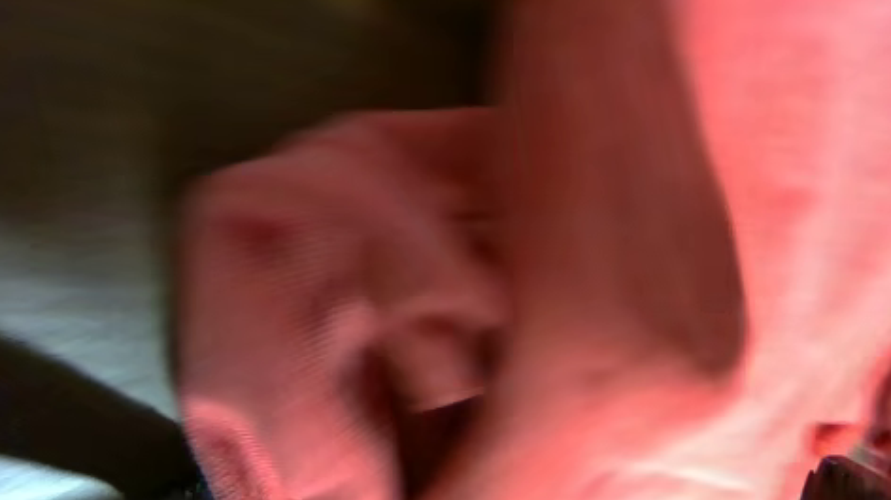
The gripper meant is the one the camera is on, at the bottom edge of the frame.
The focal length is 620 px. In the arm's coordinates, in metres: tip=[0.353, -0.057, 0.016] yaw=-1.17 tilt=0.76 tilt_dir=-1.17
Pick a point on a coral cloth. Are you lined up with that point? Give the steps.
Coral cloth: at (684, 251)
Where the gripper would land if lowered straight down: (512, 491)
Offset right in the picture ~ 0.032 m
Offset up in the picture ~ 0.033 m
Picture right, in the arm's axes = (cos(yaw), sin(yaw)) = (cos(-1.17), sin(-1.17)) = (0.390, -0.921)
Picture up, in the arm's axes = (-sin(yaw), cos(yaw)) = (0.921, 0.390)
Move = offset right * picture right + offset up * picture up = 0.032 * (0.390, -0.921) + 0.033 * (0.921, 0.390) = (0.043, -0.017) m
New position = tip + move = (0.353, -0.057) + (0.043, -0.017) = (0.396, -0.074) m
Distance to move = sqrt(0.043**2 + (-0.017)**2) = 0.046 m
Lined up (within 0.02 m)? 0.046 >= 0.02, so no
